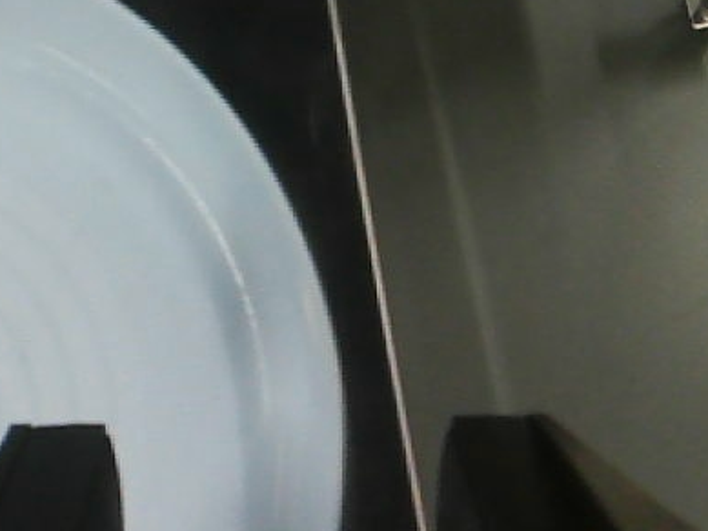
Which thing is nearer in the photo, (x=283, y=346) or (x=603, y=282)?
(x=283, y=346)

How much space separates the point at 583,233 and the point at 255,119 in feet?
2.806

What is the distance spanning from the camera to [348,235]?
0.171 m

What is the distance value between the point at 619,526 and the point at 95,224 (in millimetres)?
114

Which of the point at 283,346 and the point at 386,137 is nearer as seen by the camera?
the point at 283,346

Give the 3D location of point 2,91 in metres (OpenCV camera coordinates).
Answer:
(-0.069, -0.034, 0.174)

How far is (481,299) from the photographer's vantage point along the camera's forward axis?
0.988 m

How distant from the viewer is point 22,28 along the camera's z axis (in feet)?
0.558

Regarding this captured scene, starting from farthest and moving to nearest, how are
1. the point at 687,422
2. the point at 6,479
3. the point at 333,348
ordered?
the point at 687,422 > the point at 333,348 > the point at 6,479

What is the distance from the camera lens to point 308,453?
15.4cm

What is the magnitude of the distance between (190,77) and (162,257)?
3.4cm

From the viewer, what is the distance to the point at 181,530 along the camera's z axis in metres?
0.161

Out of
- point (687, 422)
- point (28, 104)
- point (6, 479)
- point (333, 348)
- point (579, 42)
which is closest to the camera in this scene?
point (6, 479)

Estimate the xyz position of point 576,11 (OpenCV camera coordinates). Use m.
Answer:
(0.241, -0.280, 1.031)

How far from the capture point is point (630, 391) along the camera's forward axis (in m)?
0.961

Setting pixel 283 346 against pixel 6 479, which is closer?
pixel 6 479

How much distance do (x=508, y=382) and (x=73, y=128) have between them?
844mm

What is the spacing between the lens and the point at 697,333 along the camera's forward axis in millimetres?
966

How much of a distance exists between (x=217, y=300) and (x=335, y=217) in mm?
27

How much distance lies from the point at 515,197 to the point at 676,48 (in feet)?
0.759

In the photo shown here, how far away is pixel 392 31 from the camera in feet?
3.438

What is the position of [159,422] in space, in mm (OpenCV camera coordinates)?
(-35, 29, 163)

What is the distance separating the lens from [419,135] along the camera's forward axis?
1.024m
